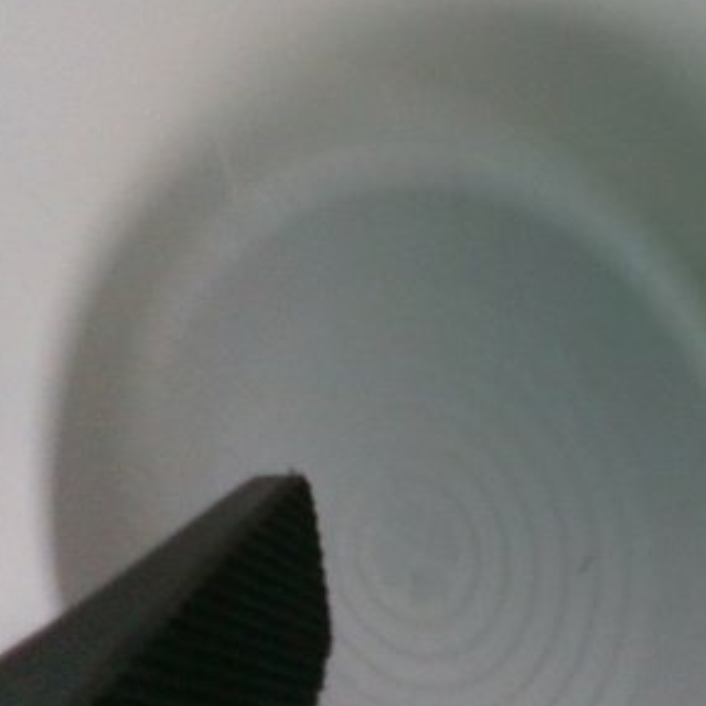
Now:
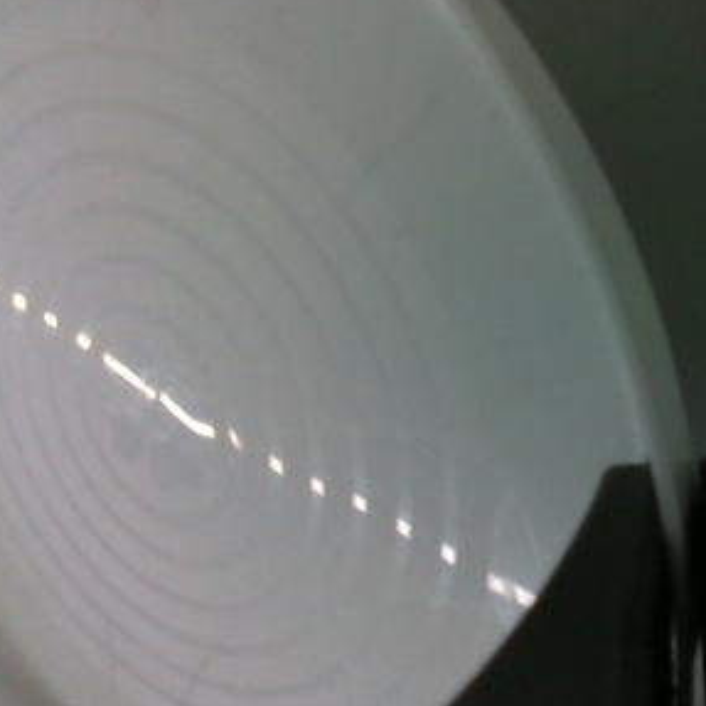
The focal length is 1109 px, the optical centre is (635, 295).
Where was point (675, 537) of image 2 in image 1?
on the gripper
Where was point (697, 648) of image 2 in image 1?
on the gripper
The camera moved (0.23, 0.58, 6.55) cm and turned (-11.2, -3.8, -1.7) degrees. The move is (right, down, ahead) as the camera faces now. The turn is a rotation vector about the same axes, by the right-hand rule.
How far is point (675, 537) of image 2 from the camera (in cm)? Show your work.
Same point in image 1: it moves with the camera, so can't triangulate
Depth by eye ~ 10.9 cm
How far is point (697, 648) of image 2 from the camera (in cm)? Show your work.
Same point in image 1: it moves with the camera, so can't triangulate
Depth by eye ~ 11.7 cm
